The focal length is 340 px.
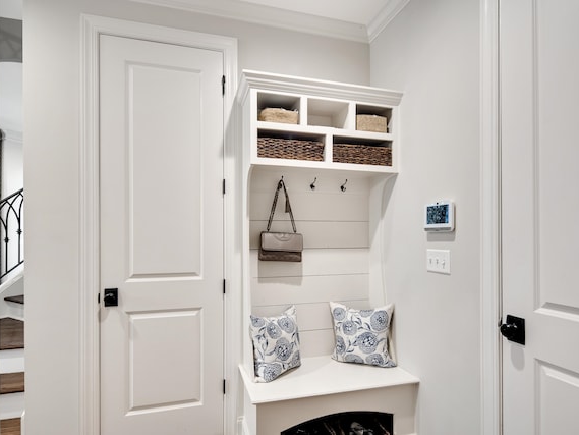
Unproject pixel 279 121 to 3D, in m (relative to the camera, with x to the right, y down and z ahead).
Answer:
(-0.06, -0.51, 1.80)

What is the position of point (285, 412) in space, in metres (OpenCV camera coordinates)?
(-0.02, 0.95, 1.64)

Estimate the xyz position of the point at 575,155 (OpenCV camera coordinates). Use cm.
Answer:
(93, -20, 113)

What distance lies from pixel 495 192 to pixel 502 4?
746 mm

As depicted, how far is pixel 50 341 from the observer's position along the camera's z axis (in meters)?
1.71

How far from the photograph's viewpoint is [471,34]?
4.93 ft

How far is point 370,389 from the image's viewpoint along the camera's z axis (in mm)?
1730

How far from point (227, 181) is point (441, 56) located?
1.31 metres

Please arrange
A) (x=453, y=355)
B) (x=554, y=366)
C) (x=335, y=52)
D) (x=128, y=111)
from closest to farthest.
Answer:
1. (x=554, y=366)
2. (x=453, y=355)
3. (x=128, y=111)
4. (x=335, y=52)

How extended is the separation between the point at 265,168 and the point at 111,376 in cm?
142

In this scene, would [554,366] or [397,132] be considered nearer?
[554,366]

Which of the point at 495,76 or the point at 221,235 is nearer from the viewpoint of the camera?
the point at 495,76

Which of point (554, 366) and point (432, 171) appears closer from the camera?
point (554, 366)

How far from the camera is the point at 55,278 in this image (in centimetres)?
172

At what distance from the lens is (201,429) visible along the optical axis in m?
1.94

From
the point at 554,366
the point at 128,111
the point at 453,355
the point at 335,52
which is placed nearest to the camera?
the point at 554,366

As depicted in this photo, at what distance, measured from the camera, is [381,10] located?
2105 millimetres

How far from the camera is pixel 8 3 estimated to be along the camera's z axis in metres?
1.92

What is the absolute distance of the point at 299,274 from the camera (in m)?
2.11

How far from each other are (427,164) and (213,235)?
1.25 meters

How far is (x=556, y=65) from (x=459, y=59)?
0.45 m

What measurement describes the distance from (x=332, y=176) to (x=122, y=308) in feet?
4.76

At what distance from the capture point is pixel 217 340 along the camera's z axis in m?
1.98
